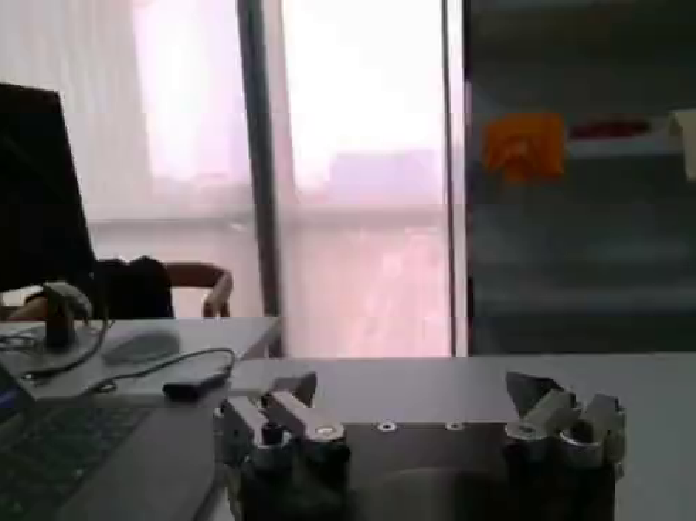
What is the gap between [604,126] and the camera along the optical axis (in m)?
1.141

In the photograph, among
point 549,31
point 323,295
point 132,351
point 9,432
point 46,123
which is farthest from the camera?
point 323,295

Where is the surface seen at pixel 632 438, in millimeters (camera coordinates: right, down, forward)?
(245, 153, 381)

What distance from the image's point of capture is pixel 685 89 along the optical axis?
132.0cm

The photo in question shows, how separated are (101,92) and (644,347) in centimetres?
211.9

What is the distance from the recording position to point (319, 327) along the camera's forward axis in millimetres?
1828

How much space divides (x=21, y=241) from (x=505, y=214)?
1198 millimetres

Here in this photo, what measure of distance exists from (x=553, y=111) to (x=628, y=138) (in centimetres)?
34.9

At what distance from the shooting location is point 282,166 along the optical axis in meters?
1.764

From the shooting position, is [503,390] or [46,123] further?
[46,123]

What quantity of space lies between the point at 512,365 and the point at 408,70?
132.0cm

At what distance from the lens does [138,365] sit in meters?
0.640

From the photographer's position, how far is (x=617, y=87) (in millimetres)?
1351

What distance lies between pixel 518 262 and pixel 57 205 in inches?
47.06

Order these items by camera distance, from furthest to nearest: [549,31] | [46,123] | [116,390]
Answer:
[549,31]
[46,123]
[116,390]

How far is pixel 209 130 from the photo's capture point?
180.8cm

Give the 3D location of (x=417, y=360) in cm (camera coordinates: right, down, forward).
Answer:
(8.9, 12.7, 58.8)

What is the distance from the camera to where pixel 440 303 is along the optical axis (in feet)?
5.606

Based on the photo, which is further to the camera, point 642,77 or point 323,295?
point 323,295

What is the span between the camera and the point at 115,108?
1.854 m

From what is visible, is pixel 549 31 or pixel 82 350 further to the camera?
pixel 549 31

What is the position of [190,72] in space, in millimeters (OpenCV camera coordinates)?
(-579, -695, 1783)

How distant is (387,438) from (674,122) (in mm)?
1184
